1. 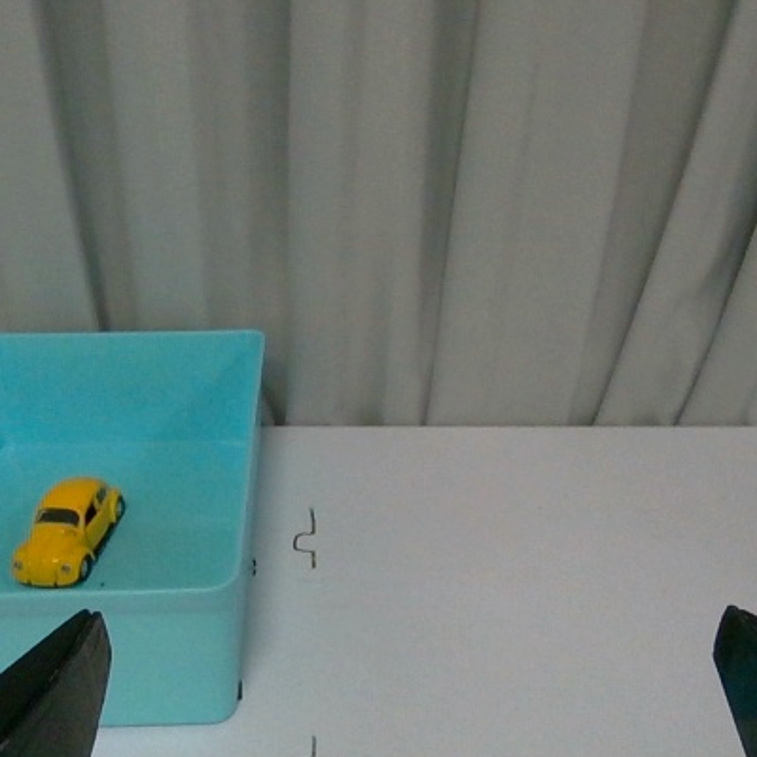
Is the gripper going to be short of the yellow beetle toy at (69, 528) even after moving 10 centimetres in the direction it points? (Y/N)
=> Y
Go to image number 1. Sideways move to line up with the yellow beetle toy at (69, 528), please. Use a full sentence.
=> The side-to-side move that centers the gripper on the yellow beetle toy at (69, 528) is 17.3 centimetres to the left.
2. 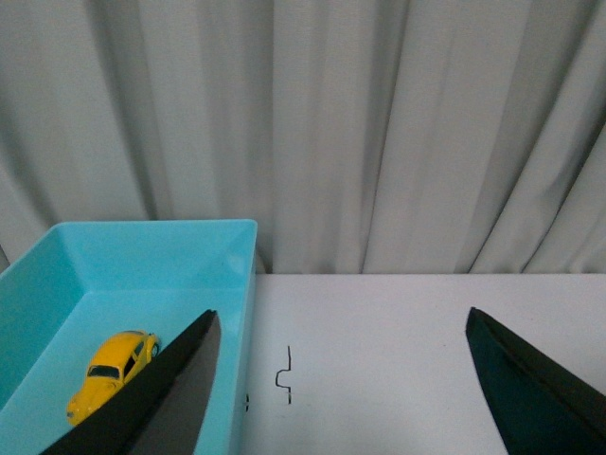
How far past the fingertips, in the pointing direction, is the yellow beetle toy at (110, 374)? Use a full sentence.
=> The gripper's remaining advance to be level with the yellow beetle toy at (110, 374) is 15.1 centimetres.
